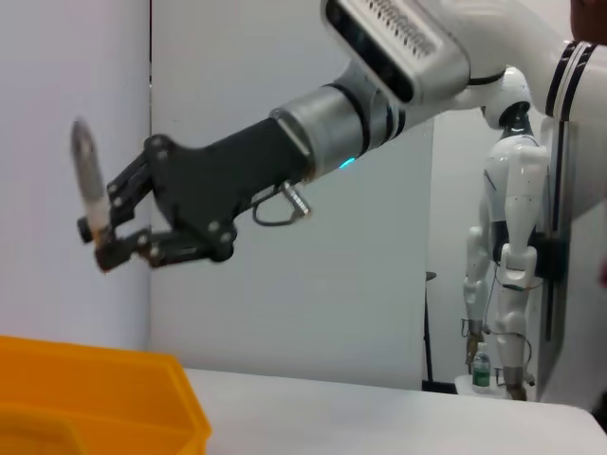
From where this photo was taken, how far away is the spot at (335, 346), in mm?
811
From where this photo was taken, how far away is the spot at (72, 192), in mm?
657
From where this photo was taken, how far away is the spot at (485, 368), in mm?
2187
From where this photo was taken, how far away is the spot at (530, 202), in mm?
1814
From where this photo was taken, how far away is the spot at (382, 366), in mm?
798
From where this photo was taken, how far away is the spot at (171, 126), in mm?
825
